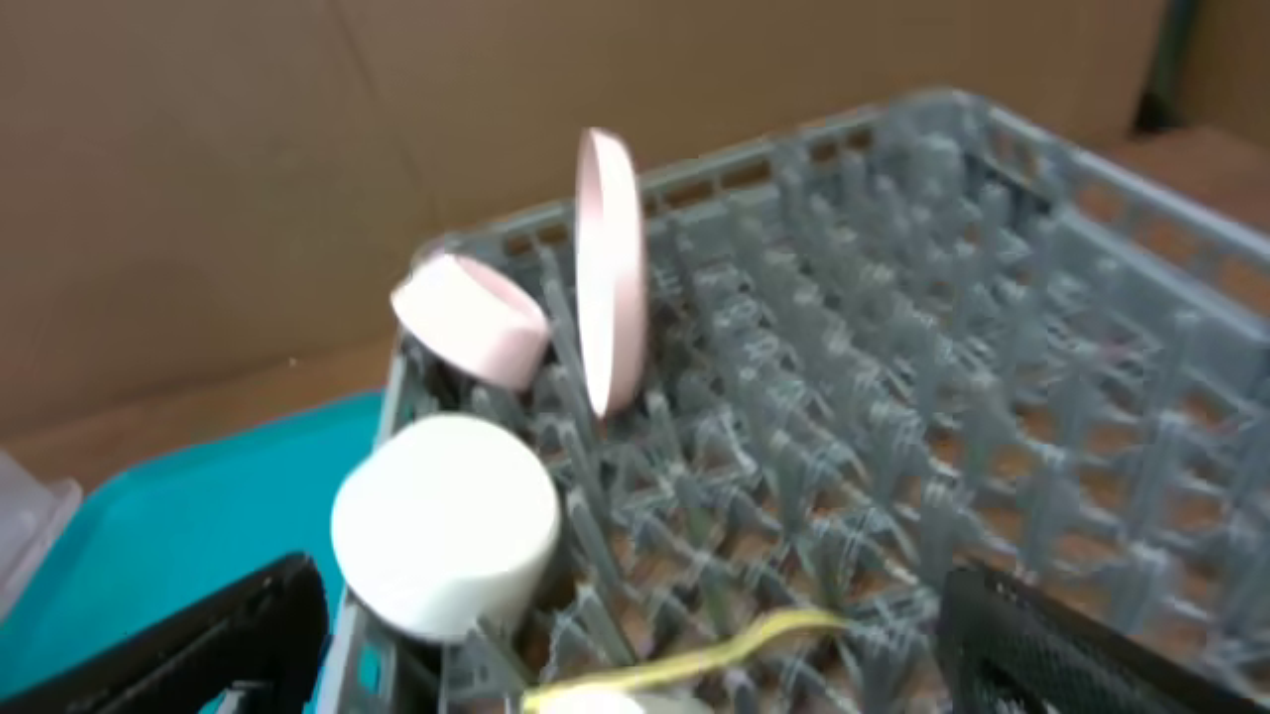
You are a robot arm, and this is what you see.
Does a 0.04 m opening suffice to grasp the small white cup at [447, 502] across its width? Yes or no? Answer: no
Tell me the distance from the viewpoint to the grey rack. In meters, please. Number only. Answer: 0.407
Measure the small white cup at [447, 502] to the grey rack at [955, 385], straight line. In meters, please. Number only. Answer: 0.314
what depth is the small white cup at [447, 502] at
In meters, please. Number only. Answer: 0.317
